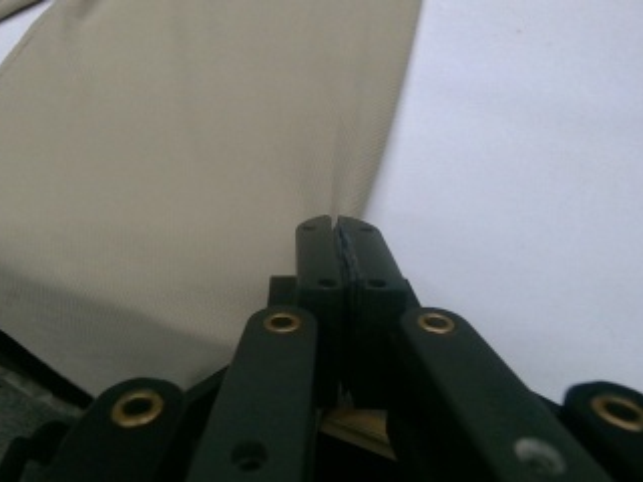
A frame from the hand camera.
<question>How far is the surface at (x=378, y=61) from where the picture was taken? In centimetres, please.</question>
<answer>18.4</answer>
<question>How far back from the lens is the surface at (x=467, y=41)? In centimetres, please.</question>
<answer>19.7</answer>
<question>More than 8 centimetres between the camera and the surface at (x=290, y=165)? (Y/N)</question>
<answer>Y</answer>
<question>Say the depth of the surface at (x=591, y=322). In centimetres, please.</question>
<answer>11.8</answer>
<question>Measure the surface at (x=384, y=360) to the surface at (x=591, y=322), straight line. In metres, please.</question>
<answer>0.071</answer>
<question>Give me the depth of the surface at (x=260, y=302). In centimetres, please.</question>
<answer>9.9</answer>
